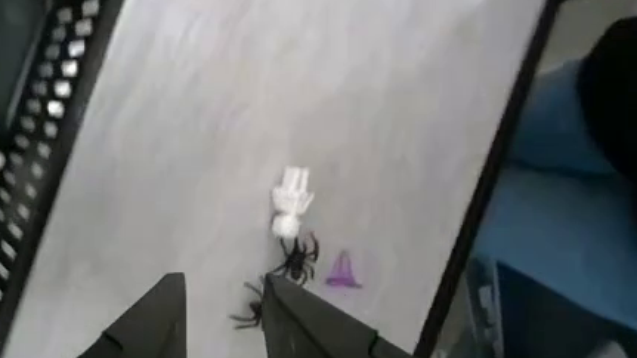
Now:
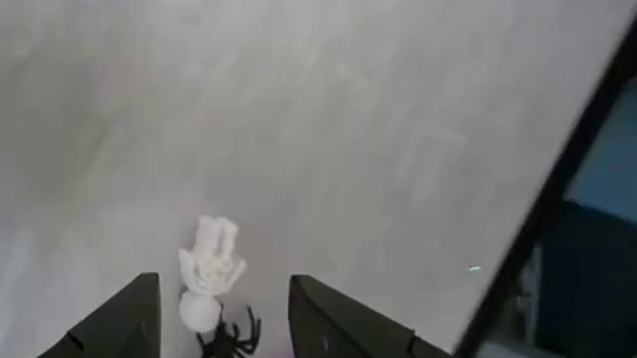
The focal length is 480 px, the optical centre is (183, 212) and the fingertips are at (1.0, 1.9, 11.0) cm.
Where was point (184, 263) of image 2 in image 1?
[276, 196]
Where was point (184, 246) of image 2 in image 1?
[275, 185]
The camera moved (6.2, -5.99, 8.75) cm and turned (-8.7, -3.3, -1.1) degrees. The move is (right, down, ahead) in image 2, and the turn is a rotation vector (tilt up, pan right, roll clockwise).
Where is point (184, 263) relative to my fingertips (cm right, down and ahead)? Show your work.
Match in image 1: (276, 196)
Lens distortion: small
Without the rotation = (276, 196) rotated by (8.7, 3.3, 1.1) degrees = (308, 124)
Parallax in y = 124 - 263 = -139 px
Pixels from centre = 124 - 212 = -88 px
Depth = (focal length * move down - pixels from centre * move ahead) / parallax = (480 * (-5.99) - (-88) * 8.75) / (-139) = (-2875.2 - (-770)) / (-139) = -2105.2 / (-139) = 15.1 cm
Right of the camera = (x - centre x) * depth / focal length = (184 - 183) * 15.1 / 480 = 0.0 cm
Down from the camera = (y - centre y) * depth / focal length = (263 - 212) * 15.1 / 480 = 1.6 cm
From the fingertips = (right, down, depth) - fingertips = (0.0, 1.6, 15.1) - (1.0, 1.9, 11.0) = (-1.0, -0.3, 4.1) cm
Between the fingers? no
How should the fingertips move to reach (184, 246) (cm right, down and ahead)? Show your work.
Match in image 1: (275, 185)
Lens distortion: small
Without the rotation = (275, 185) rotated by (8.7, 3.3, 1.1) degrees = (307, 112)
Parallax in y = 112 - 246 = -134 px
Pixels from centre = 112 - 212 = -100 px
Depth = (focal length * move down - pixels from centre * move ahead) / parallax = (480 * (-5.99) - (-100) * 8.75) / (-134) = (-2875.2 - (-875)) / (-134) = -2000.2 / (-134) = 14.9 cm
Right of the camera = (x - centre x) * depth / focal length = (184 - 183) * 14.9 / 480 = 0.0 cm
Down from the camera = (y - centre y) * depth / focal length = (246 - 212) * 14.9 / 480 = 1.1 cm
From the fingertips = (right, down, depth) - fingertips = (0.0, 1.1, 14.9) - (1.0, 1.9, 11.0) = (-1.0, -0.8, 3.9) cm
Between the fingers? no
